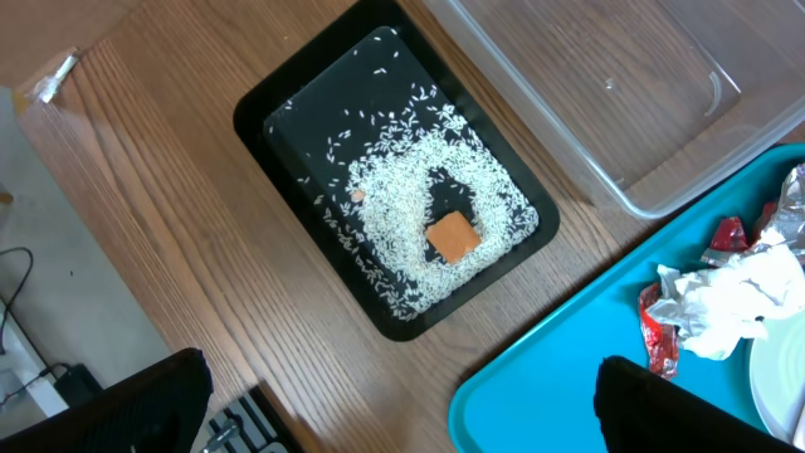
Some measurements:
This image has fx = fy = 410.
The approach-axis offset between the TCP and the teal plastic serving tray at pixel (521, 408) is 19.7 centimeters.
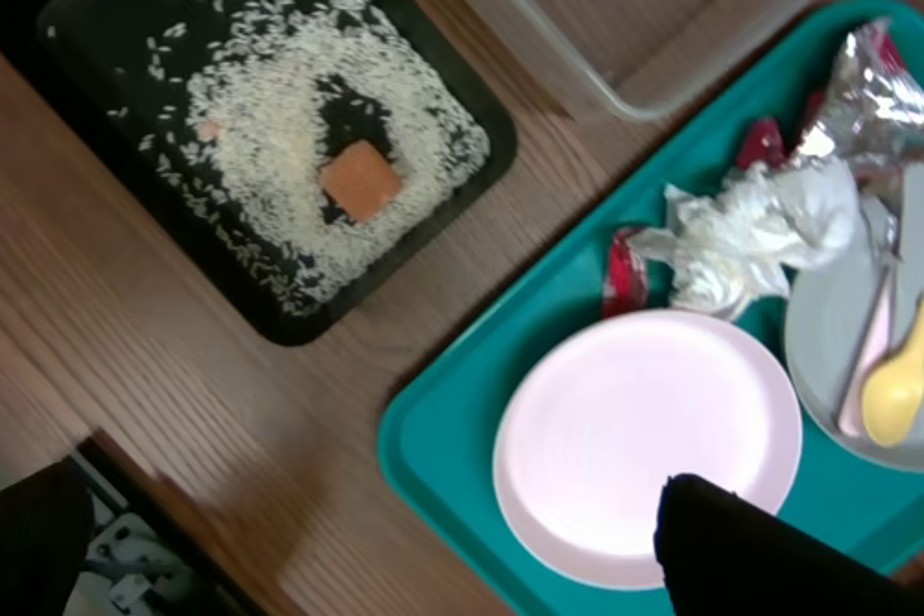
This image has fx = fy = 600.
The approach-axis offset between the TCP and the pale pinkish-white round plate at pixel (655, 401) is 23.8 centimeters.
